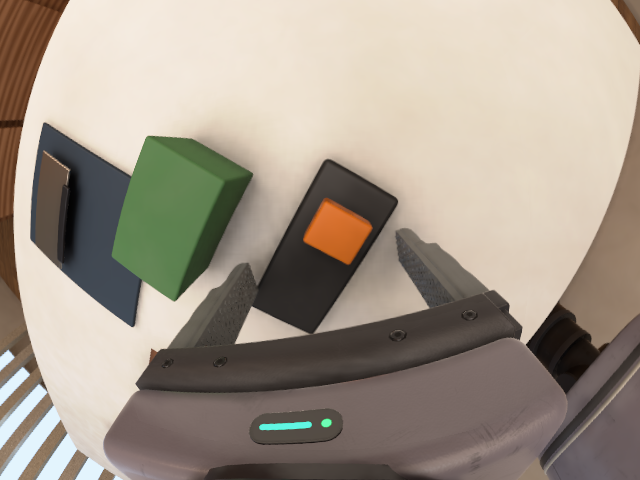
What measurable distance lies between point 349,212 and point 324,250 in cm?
2.9

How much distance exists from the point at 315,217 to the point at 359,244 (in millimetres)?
33

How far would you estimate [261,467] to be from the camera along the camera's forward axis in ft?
0.10

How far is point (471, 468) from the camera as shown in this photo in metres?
0.03

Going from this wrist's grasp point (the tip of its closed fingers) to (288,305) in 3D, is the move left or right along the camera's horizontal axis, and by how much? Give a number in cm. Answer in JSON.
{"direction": "left", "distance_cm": 2.7}

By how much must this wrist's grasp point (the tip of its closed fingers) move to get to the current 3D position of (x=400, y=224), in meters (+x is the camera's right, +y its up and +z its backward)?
(0.059, 0.027, -0.013)

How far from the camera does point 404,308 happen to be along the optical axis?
22.0 cm

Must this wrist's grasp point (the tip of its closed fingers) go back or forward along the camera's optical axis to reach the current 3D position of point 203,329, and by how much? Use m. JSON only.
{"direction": "back", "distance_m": 0.076}

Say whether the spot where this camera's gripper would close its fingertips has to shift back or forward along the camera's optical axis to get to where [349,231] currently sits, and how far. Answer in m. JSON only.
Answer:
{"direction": "back", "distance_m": 0.019}

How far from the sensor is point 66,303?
0.24 m

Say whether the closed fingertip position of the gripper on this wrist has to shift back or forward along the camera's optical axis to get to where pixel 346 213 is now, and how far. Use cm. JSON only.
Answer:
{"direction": "back", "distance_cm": 2.2}

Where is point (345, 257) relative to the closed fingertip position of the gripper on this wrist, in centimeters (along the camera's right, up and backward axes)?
(1.4, 0.4, 1.3)

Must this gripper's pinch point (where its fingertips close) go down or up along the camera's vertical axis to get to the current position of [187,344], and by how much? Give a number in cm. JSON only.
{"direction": "down", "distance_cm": 2.9}

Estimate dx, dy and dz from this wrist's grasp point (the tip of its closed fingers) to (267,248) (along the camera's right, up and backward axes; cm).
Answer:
(-4.4, 0.9, -2.1)

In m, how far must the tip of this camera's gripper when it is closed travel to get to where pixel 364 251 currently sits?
0.03

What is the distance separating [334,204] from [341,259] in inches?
1.40

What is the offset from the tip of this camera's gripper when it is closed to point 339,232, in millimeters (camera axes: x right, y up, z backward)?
(9, 20, 18)

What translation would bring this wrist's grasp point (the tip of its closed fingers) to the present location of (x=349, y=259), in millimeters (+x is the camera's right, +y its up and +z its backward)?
(16, 3, 13)

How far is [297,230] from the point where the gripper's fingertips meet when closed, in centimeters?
2.9

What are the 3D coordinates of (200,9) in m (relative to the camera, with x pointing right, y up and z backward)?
(-0.098, 0.189, -0.146)
